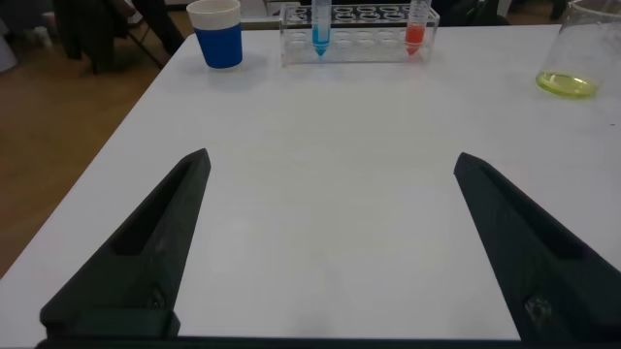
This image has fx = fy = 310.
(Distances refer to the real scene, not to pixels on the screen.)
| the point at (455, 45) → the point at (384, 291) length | 0.498 m. |
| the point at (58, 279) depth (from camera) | 0.245 m. |
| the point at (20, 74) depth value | 2.142 m. |
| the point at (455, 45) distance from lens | 0.555 m. |
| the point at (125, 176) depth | 0.327 m. |
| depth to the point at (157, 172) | 0.333 m. |
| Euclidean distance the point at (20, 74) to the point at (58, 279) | 2.705 m. |
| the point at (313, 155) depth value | 0.346 m. |
